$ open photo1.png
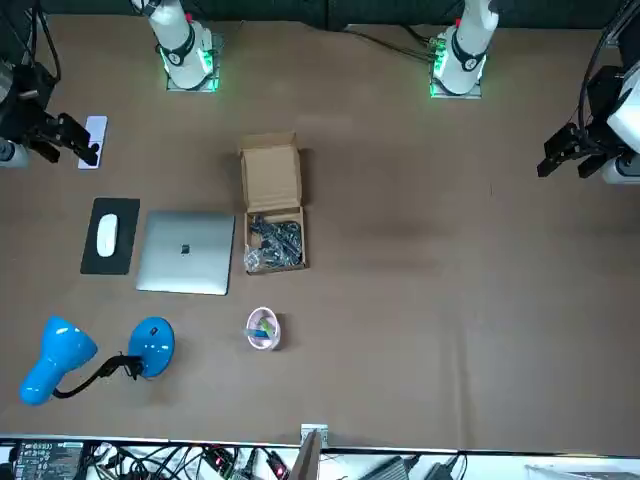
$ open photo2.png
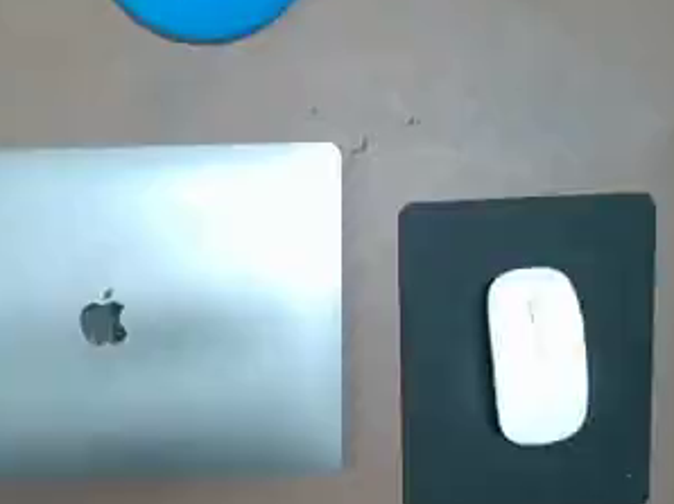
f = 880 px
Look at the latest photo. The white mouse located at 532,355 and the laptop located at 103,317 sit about 0.272 meters from each other.
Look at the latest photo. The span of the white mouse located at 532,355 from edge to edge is 0.060 meters.
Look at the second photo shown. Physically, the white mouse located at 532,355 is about 0.114 meters in length.
